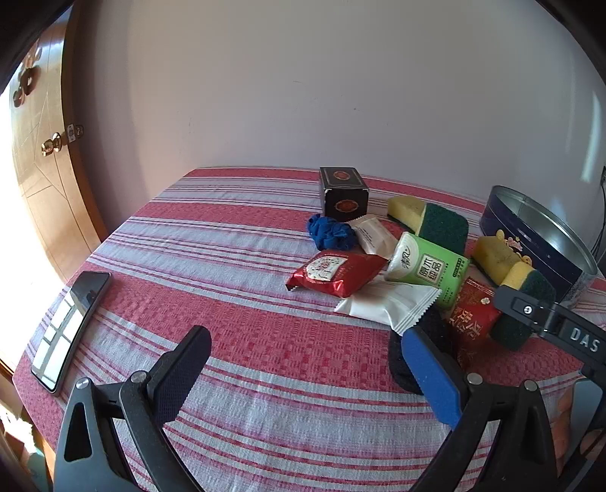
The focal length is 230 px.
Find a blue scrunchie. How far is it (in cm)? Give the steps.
Pixel: (330, 232)
Endpoints: (307, 232), (355, 232)
Span in pixels = 355 - 307 = 48 px
Real span ≈ 5.1 cm
Depth = focal length × real span / span in pixels = 230 × 5.1 / 48 = 24.4 cm
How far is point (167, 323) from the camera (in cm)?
17.1
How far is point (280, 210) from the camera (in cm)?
31.7
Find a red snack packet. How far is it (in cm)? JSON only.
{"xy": [335, 273], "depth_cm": 16.2}
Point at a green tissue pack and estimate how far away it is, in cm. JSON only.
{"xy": [428, 267], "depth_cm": 17.9}
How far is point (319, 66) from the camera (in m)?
0.32
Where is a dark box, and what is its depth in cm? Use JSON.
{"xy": [344, 193], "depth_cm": 26.8}
